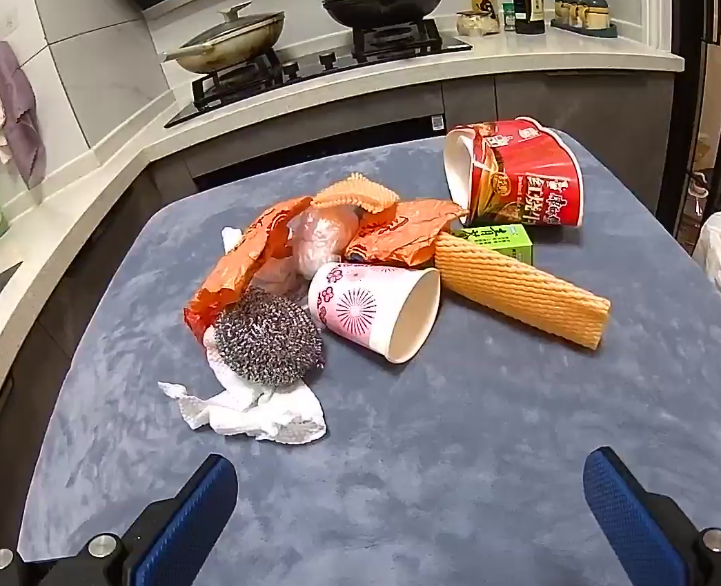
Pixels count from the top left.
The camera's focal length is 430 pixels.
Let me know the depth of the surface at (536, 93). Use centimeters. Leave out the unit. 82.1
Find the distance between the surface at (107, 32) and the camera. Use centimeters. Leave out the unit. 87.5
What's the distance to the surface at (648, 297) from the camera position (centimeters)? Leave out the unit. 30.1
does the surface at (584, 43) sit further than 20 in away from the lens yes
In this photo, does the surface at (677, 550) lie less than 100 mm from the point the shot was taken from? yes
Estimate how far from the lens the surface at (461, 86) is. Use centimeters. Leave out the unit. 81.7
